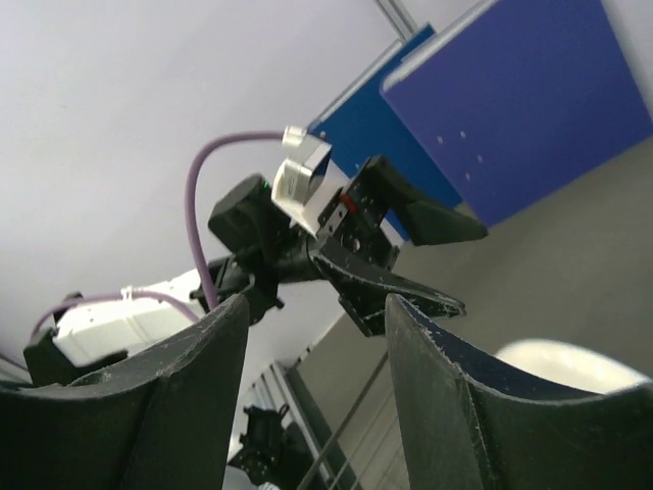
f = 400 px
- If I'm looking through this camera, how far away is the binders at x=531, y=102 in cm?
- It's roughly 58 centimeters from the lens.
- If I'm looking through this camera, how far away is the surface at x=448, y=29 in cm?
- It's roughly 58 centimeters from the lens.
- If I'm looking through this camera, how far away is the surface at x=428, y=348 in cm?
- It's roughly 9 centimeters from the lens.
